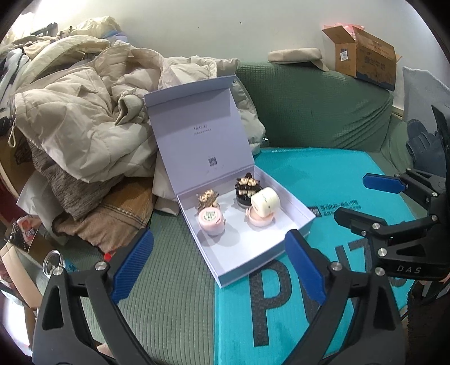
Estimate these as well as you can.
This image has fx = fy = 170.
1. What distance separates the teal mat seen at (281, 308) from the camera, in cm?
About 22.4 cm from the camera.
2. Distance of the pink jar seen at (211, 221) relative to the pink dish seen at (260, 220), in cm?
Best guess: 10.7 cm.
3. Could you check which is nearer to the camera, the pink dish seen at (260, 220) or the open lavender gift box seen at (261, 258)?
The closer one is the open lavender gift box.
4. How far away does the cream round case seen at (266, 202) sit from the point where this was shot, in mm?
Depth: 333 mm.
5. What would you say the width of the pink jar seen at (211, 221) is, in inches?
I'd estimate 1.9 in.
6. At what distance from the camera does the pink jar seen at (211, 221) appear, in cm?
I'd say 32.1 cm.
